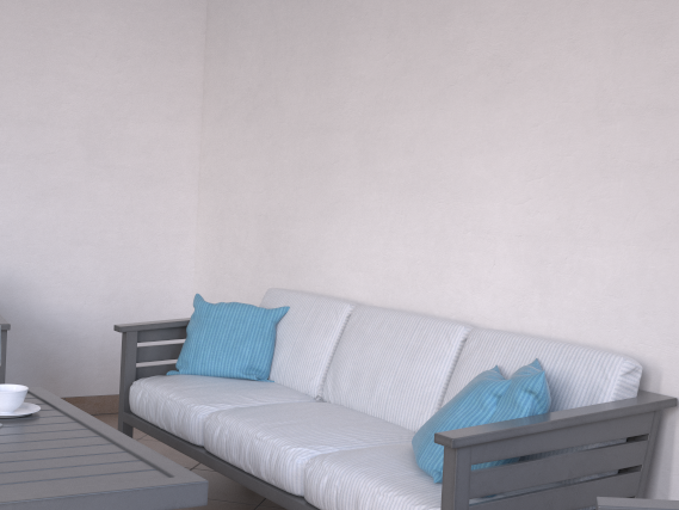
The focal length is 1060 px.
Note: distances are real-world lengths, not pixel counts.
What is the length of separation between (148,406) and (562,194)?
1790mm

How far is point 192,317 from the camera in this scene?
4.43 meters

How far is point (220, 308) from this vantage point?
4.39 m

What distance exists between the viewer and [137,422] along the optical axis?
4.21 meters

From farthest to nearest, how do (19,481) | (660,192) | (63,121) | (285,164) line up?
(63,121)
(285,164)
(660,192)
(19,481)

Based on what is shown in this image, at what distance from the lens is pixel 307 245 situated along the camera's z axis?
4.70m

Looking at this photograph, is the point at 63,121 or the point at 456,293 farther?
the point at 63,121

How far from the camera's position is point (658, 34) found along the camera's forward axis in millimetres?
3130

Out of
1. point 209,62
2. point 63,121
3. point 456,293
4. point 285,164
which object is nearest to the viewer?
point 456,293

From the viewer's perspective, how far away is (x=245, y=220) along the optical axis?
5.18 metres

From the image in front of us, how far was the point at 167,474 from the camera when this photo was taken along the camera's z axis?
2562mm

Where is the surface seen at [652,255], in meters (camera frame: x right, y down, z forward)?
(0.91, 0.00, 3.14)

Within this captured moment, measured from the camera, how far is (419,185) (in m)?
4.05

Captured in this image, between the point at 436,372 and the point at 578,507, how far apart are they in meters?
0.81

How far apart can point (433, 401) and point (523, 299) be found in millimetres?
457

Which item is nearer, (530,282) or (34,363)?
(530,282)

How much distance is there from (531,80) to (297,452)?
4.74ft

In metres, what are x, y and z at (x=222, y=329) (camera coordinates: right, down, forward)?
(-0.48, 0.30, 4.33)

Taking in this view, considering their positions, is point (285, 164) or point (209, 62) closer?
point (285, 164)

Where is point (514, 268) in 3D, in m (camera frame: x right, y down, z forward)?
(0.59, 0.04, 3.61)

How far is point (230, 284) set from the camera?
17.4ft

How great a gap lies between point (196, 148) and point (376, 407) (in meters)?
2.35

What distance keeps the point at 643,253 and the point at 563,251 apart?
0.32 m
